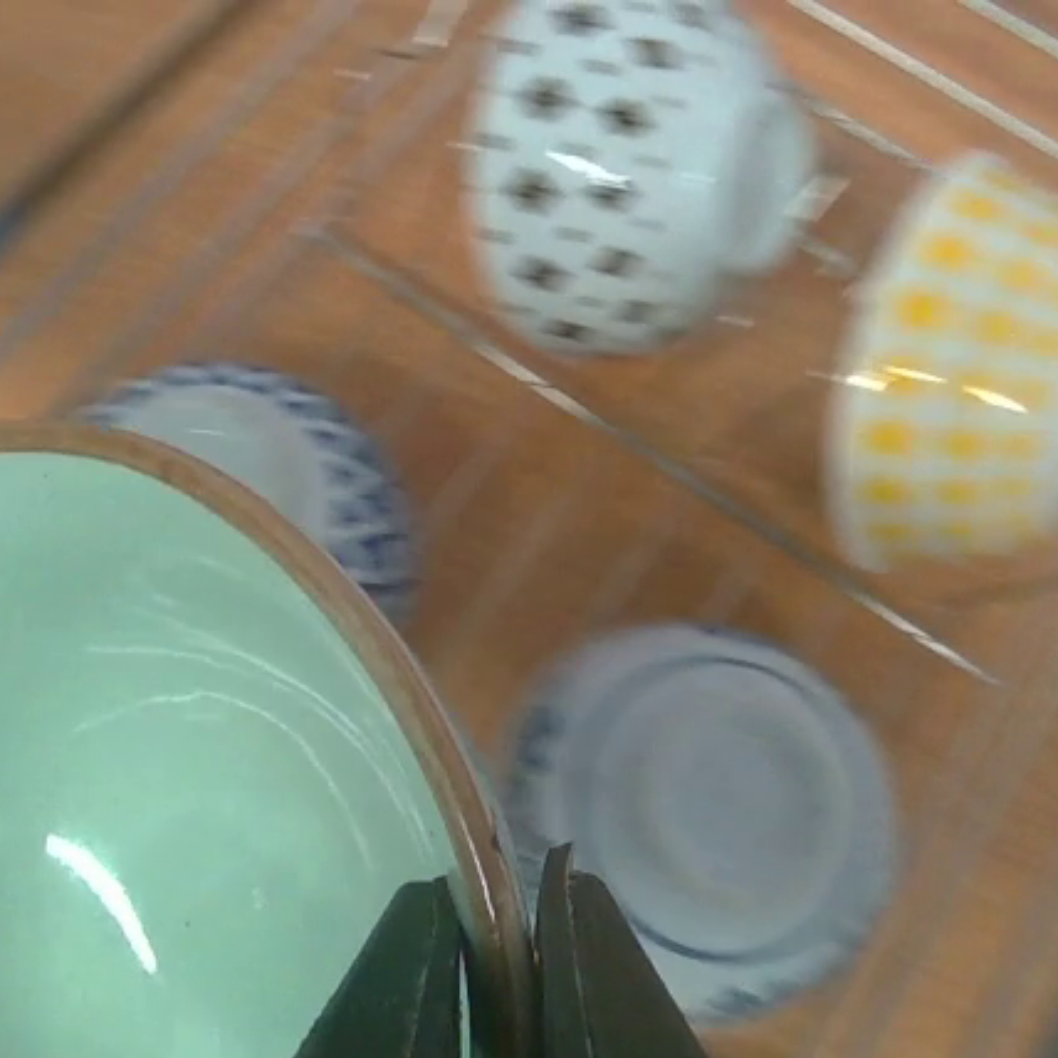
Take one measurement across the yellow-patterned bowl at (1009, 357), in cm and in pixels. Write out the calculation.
Physical size ≈ 9.6 cm
Edges: (964, 557), (1051, 194)
Size in the image = √((1051 − 964)² + (557 − 194)²) = 373 px
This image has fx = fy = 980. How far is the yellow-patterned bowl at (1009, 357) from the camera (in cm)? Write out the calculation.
Distance = focal length × physical size / size in the image = 980 × 9.6 / 373 = 25.2 cm
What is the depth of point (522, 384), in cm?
35.5
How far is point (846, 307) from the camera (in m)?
0.375
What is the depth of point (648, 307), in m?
0.279
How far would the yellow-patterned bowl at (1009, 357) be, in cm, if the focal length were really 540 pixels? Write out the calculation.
Distance = focal length × physical size / size in the image = 540 × 9.6 / 373 = 13.9 cm
